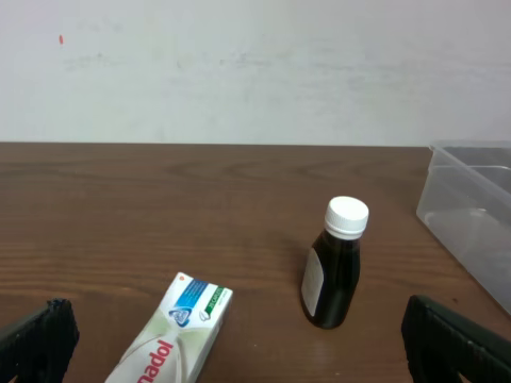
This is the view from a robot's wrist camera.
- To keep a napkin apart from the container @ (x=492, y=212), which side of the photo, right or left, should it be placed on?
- left
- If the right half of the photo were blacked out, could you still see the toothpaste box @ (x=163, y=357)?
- yes
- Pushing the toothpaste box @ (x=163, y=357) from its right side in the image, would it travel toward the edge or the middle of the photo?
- the edge
